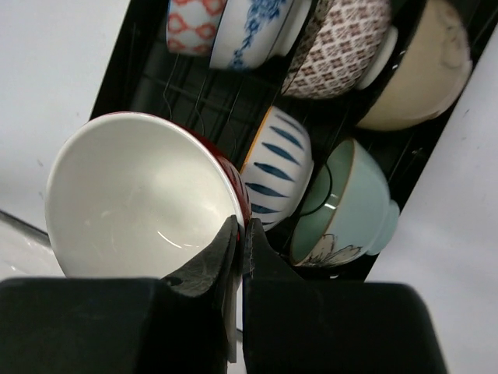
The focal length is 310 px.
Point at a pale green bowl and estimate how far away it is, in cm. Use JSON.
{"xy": [355, 224], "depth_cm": 22.0}
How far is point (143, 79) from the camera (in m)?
0.324
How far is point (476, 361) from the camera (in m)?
0.396
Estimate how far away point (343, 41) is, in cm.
20.6
